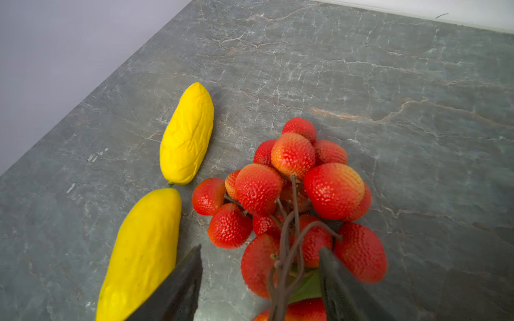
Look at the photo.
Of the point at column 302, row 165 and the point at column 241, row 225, the point at column 302, row 165 is higher.
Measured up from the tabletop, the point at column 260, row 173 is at 6.6 cm.
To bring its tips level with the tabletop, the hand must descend 9.0 cm.
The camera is 19.4 cm above the tabletop.
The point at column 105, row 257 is 0.0 cm above the tabletop.
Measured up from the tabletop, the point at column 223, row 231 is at 3.5 cm.
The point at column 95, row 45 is 2.6 cm above the tabletop.
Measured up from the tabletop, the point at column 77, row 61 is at 2.4 cm.
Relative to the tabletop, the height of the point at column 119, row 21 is 3.0 cm.
